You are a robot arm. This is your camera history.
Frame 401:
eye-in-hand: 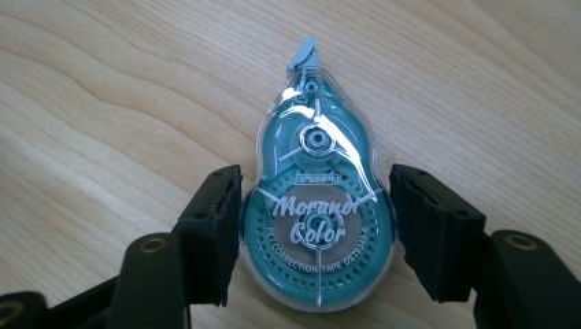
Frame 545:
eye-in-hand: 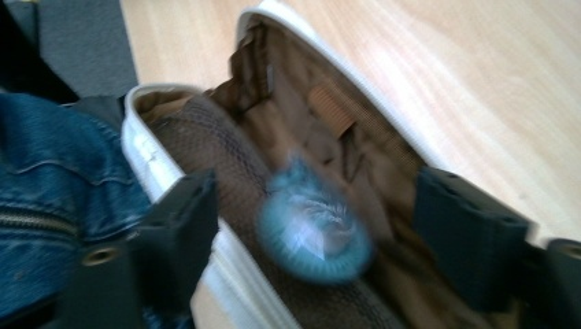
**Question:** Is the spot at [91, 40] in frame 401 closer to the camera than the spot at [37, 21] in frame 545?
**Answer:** yes

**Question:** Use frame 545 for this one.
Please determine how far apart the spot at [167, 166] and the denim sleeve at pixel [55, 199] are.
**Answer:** 4.2 inches

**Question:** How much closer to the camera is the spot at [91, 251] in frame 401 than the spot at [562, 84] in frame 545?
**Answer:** 4.2 inches

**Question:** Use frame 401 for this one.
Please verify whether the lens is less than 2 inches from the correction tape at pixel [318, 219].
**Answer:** no

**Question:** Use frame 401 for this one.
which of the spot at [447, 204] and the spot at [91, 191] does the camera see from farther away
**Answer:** the spot at [91, 191]

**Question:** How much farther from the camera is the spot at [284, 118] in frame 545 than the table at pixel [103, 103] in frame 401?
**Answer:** 3.5 inches

